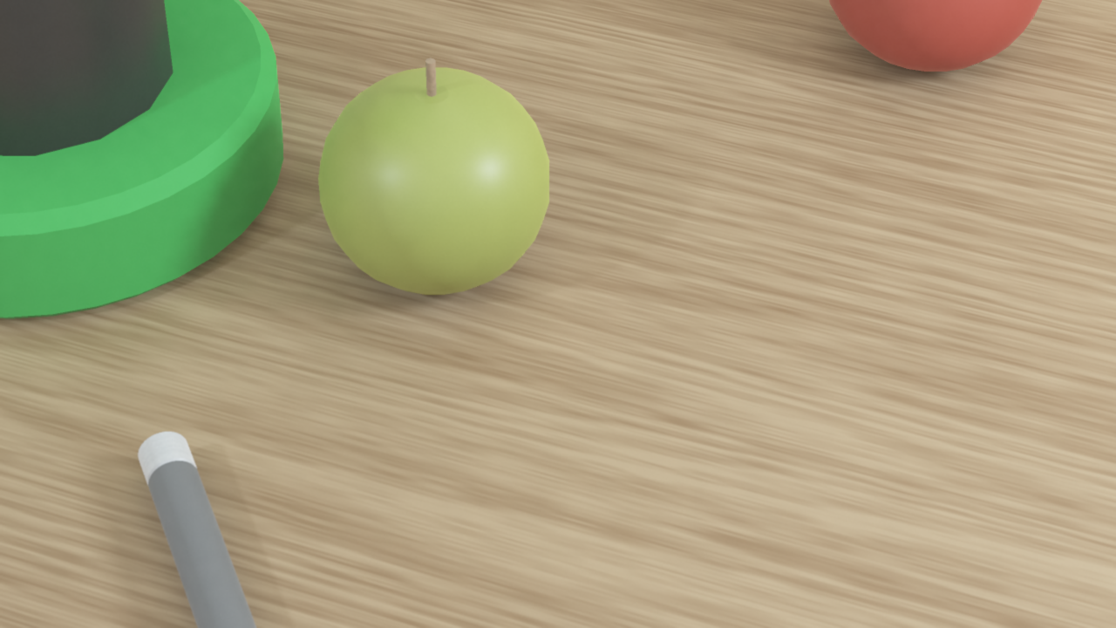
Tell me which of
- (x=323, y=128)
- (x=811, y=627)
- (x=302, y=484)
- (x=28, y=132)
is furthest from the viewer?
(x=323, y=128)

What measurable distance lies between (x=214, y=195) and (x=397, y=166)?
0.060m

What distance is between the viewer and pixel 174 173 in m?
0.599

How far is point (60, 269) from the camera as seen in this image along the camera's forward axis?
594 mm

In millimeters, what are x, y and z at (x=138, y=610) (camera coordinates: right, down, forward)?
(-97, 68, 530)

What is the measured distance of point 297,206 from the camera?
0.644 m

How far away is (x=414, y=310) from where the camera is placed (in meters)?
0.610

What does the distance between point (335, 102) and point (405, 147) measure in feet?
0.357

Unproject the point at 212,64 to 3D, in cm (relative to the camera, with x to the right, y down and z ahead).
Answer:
(-9.6, -6.9, 63.5)

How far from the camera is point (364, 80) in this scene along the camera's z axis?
2.264ft

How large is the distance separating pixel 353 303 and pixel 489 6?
14.7 centimetres

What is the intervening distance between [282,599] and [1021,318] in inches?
8.34

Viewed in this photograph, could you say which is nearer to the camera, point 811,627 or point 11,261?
point 811,627

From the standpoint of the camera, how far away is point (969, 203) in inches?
25.45

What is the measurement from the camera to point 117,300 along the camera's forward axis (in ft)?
1.991

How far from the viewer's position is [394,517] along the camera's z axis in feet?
1.813

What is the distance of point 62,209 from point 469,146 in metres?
0.106

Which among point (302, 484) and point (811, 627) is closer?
point (811, 627)

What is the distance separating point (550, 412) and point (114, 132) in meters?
0.141

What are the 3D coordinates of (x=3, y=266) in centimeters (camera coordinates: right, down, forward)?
(-14.3, -1.2, 59.0)

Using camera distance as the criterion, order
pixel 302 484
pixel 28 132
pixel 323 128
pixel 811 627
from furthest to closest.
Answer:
pixel 323 128, pixel 28 132, pixel 302 484, pixel 811 627

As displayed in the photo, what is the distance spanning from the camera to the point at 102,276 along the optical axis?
60.0 centimetres
